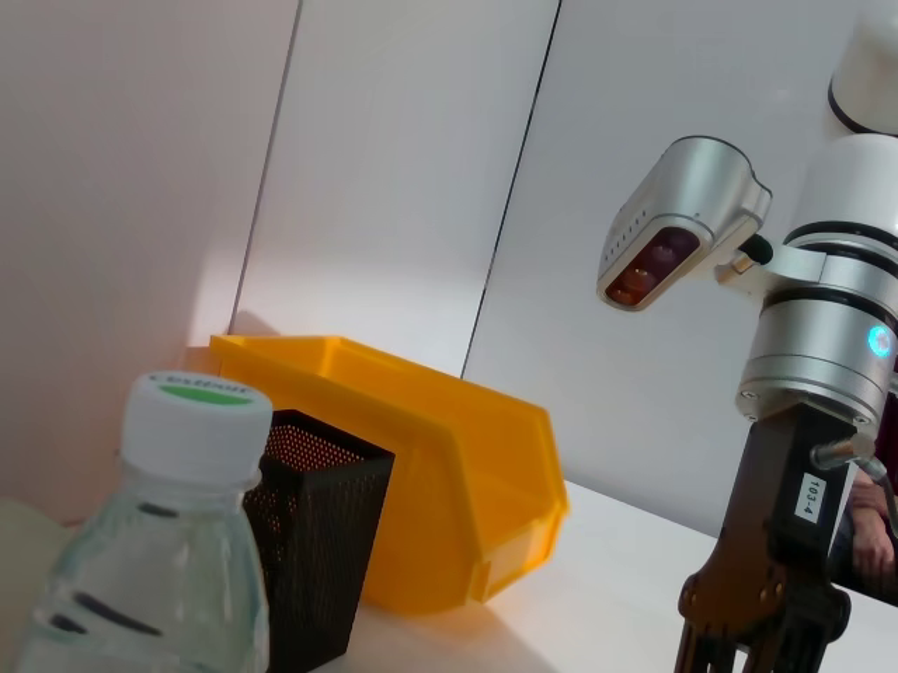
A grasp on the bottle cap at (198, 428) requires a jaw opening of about 3.0 centimeters.
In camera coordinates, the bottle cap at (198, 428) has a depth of 18.2 centimeters.
